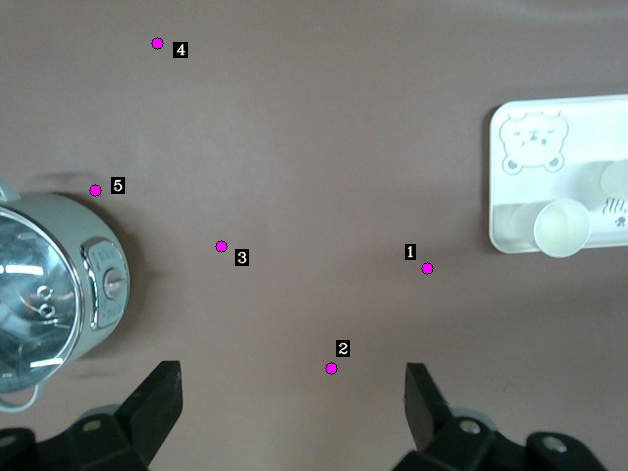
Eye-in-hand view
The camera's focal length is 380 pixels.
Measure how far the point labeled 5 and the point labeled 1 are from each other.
0.517 m
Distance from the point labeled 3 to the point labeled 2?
0.261 m
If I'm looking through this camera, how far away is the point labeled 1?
0.590 m
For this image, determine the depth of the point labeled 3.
0.582 m
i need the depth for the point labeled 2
0.613 m
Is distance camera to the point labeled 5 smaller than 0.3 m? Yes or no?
no
